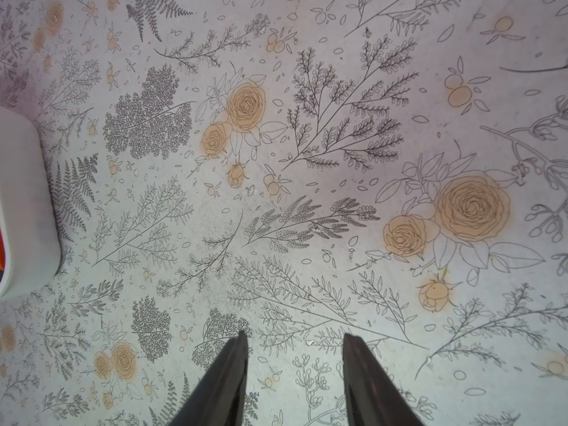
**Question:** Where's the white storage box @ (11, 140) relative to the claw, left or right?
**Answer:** left

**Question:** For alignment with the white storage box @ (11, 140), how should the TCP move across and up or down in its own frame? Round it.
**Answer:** 35 cm to the left, then 3 cm up

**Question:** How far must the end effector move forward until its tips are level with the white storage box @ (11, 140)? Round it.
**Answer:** 24 cm

